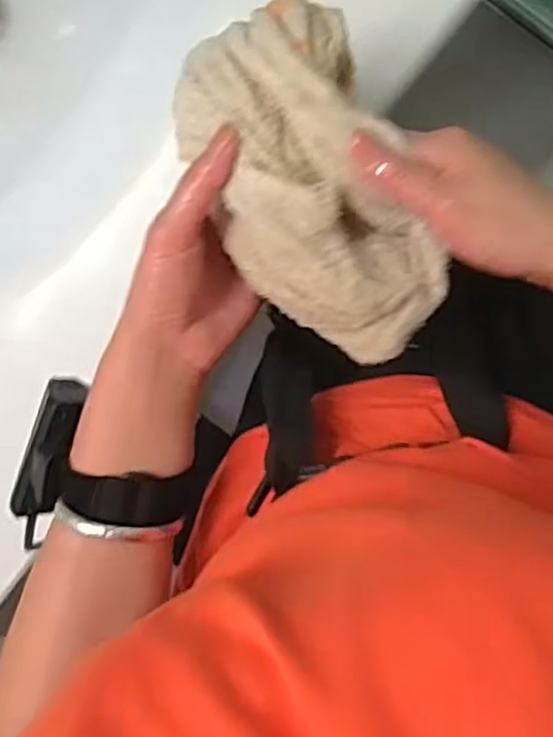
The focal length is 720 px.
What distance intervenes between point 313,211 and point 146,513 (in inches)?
6.52

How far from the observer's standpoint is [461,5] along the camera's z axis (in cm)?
47.3

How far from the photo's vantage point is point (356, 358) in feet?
1.254

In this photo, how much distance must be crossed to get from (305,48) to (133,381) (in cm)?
18.2

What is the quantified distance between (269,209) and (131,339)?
0.095 m

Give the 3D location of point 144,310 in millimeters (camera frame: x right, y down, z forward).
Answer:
(-63, -32, 358)

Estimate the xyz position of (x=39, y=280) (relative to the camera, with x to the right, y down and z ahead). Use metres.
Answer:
(-0.220, -0.089, 0.687)

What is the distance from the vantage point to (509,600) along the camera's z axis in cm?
18.3

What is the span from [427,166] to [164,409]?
0.175m

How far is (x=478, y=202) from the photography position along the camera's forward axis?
31.0 centimetres

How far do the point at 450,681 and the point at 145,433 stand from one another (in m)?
0.222

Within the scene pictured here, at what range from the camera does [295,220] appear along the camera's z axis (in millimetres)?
324

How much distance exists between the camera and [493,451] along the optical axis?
13.07 inches

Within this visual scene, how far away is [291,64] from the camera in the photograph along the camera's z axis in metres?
0.312

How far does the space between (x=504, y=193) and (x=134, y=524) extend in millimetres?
230

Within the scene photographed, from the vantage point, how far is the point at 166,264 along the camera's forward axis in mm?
350

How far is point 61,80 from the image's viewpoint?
2.282ft

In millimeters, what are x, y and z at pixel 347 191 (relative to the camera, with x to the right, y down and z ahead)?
(34, -85, 330)
